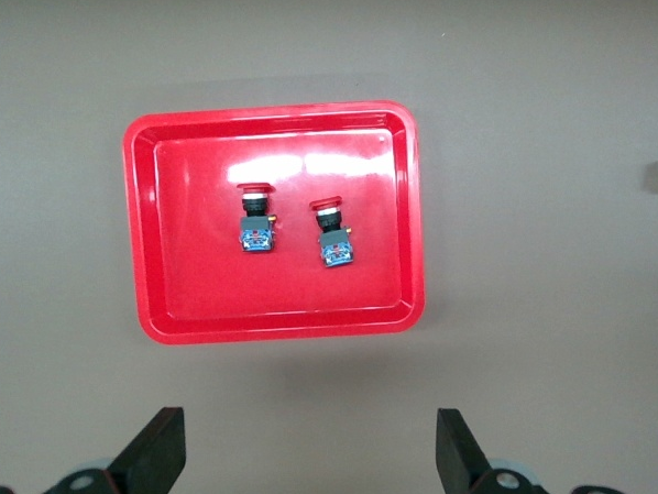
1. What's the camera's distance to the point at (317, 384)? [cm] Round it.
52
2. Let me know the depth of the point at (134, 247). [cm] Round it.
49
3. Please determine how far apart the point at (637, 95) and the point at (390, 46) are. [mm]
299
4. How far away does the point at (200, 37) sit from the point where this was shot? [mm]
503
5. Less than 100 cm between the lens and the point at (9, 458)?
yes
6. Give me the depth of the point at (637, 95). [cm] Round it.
50
